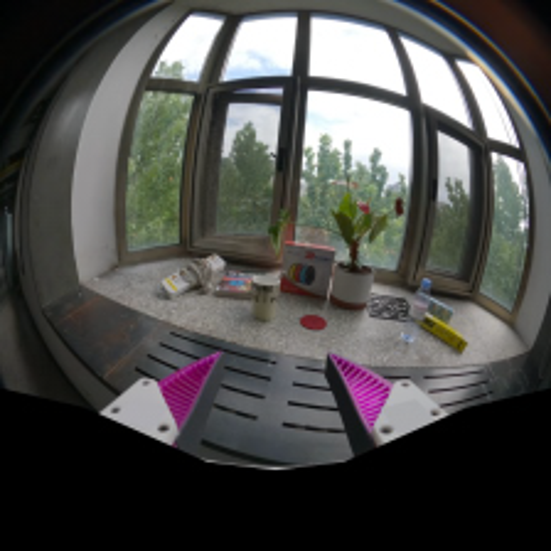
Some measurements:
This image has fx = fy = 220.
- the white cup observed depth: 668 millimetres
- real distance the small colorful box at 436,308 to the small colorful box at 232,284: 889 millimetres
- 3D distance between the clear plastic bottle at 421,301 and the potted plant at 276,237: 570 millimetres
